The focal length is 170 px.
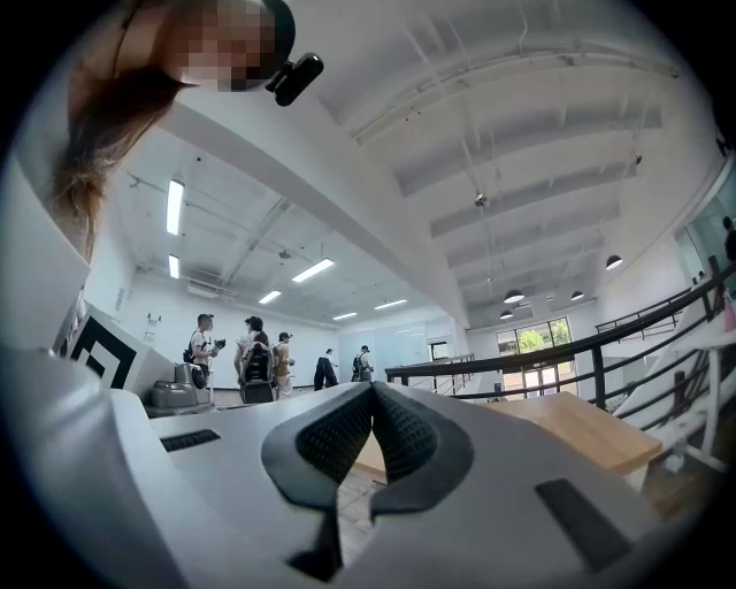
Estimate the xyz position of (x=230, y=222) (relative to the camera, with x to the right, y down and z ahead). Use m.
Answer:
(-2.842, -1.497, 2.818)

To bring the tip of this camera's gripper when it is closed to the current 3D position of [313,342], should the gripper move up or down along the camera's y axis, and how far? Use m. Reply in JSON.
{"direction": "down", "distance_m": 1.990}

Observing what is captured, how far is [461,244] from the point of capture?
4404 mm

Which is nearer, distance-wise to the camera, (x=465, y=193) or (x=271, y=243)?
(x=465, y=193)

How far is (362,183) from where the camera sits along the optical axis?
165.0 centimetres

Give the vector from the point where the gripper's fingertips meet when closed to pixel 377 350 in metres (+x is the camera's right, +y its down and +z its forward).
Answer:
(0.306, 2.200, 6.951)

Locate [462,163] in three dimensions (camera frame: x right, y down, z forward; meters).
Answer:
(1.486, -2.134, 2.211)

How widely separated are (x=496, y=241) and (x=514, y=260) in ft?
4.807

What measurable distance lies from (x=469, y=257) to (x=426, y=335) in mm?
3339

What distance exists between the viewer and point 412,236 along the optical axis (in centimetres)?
258.2

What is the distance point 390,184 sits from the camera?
2398 millimetres

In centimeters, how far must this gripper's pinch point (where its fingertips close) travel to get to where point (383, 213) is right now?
205.0

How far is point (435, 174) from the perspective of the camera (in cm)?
244.1

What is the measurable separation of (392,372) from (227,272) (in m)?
5.688

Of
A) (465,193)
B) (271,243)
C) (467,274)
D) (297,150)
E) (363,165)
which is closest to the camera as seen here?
(297,150)

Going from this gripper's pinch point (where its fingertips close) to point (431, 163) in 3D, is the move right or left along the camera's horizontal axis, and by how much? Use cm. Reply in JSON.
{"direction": "right", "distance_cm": 99.3}

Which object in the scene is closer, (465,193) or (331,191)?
(331,191)

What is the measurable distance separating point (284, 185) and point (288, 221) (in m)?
2.663

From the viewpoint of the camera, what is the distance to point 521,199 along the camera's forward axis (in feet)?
9.029

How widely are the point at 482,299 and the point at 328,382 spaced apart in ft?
22.397

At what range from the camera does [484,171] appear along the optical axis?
235.9 cm

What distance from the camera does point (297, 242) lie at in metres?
3.951

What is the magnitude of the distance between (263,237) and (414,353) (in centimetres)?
622.1

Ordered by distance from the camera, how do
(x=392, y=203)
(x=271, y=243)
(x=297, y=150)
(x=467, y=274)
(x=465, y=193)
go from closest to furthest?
1. (x=297, y=150)
2. (x=392, y=203)
3. (x=465, y=193)
4. (x=271, y=243)
5. (x=467, y=274)

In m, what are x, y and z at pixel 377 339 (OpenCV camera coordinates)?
(0.302, 1.837, 7.174)

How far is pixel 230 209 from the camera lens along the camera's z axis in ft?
8.477

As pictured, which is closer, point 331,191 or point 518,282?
point 331,191
